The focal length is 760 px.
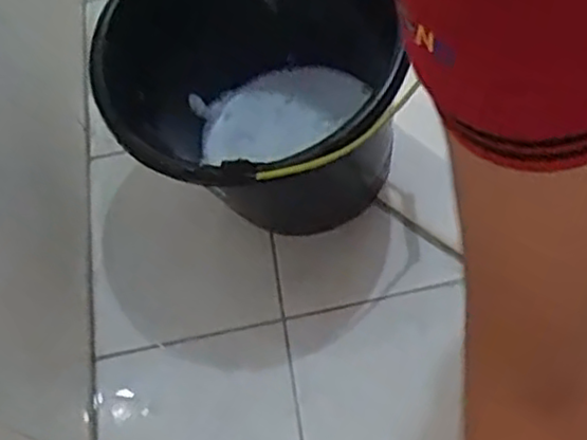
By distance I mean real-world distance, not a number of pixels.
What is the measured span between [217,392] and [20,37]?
0.452 meters

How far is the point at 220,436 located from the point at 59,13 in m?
0.575

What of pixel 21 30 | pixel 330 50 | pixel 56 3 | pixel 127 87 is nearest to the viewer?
pixel 127 87

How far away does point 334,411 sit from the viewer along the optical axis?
0.744m

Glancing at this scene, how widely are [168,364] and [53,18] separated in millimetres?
473

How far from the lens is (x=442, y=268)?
2.582 feet

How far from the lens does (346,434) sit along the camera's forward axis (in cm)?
73.3

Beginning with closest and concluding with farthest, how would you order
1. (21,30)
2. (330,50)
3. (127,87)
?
1. (127,87)
2. (330,50)
3. (21,30)

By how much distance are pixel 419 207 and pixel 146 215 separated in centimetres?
33.6

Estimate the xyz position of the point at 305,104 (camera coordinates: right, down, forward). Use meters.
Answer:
(0.015, -0.132, 0.876)

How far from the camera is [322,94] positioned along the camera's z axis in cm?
87.5

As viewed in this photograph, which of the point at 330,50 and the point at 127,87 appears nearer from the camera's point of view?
the point at 127,87

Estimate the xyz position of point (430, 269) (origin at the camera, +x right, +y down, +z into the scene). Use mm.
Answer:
(146, 52, 789)

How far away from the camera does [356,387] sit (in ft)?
2.467

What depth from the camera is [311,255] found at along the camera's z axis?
0.826 m

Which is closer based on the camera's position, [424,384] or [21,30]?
[424,384]

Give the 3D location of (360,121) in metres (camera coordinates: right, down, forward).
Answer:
(0.055, -0.080, 0.615)

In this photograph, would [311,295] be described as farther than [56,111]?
No

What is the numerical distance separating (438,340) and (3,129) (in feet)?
1.595

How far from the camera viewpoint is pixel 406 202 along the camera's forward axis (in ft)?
2.703

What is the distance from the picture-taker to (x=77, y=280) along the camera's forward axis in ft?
2.808

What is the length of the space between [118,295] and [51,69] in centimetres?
28.1

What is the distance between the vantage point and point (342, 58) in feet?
2.632
